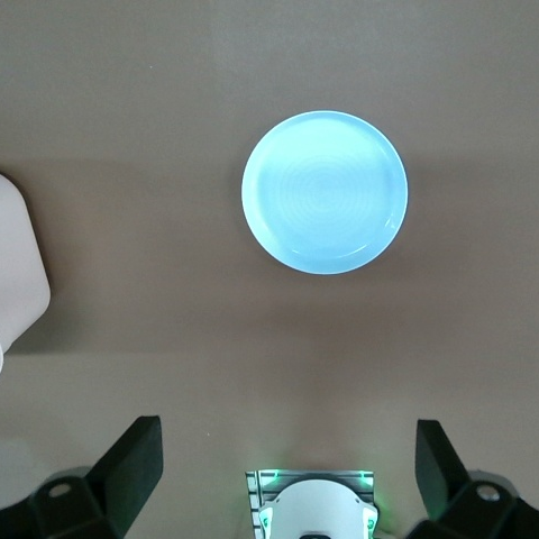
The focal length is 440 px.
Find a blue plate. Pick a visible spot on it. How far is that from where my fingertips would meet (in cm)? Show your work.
Where the fingertips would meet: pixel (293, 429), depth ≈ 16.4 cm
Blue plate: pixel (326, 192), depth ≈ 49.7 cm
Forward = object depth - fingertip depth = 49.7 - 16.4 = 33.3 cm
Right of the fingertips ≈ 1.6 cm
Down from the fingertips ≈ -15.0 cm
Total distance = sqrt(forward^2 + right^2 + down^2) = sqrt(33.3^2 + 1.6^2 + (-15.0)^2) = 36.6 cm
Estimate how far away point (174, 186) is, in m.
0.50
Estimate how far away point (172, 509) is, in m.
0.71
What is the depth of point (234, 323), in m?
0.57
